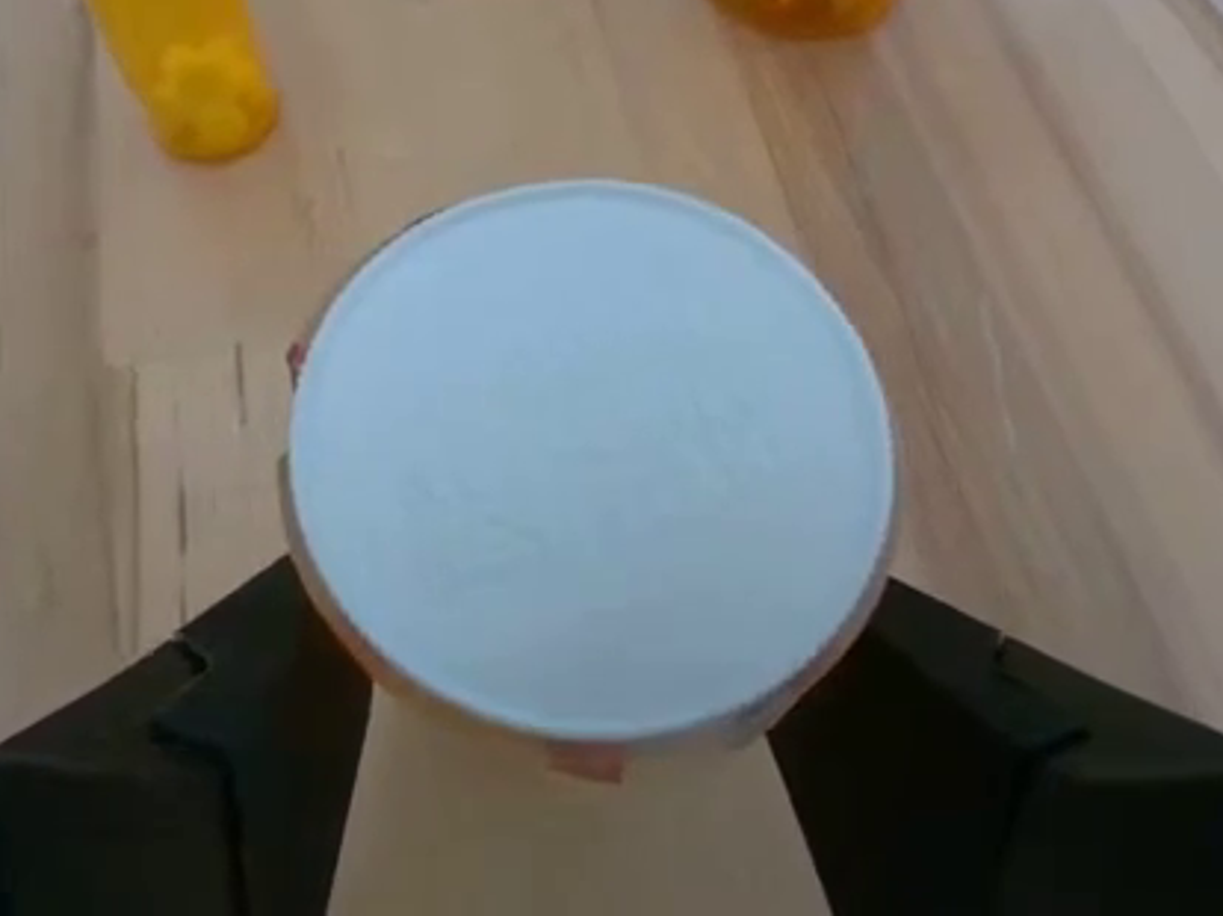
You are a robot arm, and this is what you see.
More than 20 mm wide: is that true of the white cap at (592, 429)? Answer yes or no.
Yes
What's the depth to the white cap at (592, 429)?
69 mm
